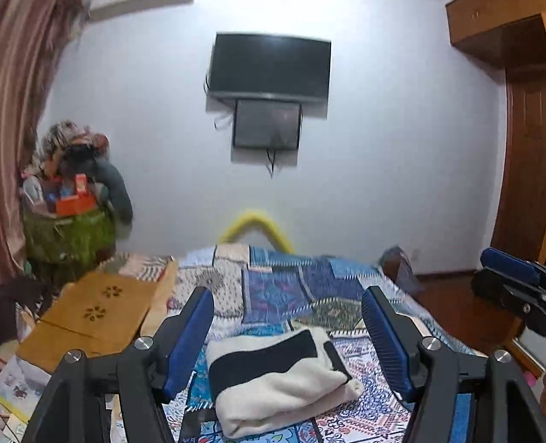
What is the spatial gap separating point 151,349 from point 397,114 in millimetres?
1944

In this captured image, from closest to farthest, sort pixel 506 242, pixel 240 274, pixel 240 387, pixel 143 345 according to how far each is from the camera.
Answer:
pixel 143 345 < pixel 240 387 < pixel 240 274 < pixel 506 242

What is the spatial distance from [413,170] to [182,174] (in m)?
1.609

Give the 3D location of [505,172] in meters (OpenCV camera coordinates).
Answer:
(2.071, -0.453, 1.647)

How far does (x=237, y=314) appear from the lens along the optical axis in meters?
0.729

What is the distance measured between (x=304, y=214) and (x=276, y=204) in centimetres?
19.9

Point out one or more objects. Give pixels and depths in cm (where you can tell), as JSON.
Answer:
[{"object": "patchwork bedspread", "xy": [287, 290], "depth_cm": 83.2}, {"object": "wardrobe", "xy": [532, 140]}, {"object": "green basket", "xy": [68, 234], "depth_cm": 117.0}, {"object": "wooden board", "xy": [90, 324], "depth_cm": 57.0}, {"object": "TV", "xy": [270, 67], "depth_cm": 140.3}]

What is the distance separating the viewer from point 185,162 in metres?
1.588

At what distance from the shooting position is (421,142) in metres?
1.659

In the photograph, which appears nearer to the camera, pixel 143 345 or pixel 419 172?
pixel 143 345

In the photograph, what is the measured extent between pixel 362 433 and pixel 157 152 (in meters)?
1.727

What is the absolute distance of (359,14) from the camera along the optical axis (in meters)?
1.377

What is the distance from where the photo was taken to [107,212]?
1494 millimetres

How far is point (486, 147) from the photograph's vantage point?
1.701 m

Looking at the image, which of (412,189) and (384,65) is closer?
(384,65)

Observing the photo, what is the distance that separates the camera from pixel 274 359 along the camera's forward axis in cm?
39.2

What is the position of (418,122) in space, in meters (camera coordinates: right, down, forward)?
(1.056, -0.731, 1.617)

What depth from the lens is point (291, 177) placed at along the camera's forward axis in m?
1.664
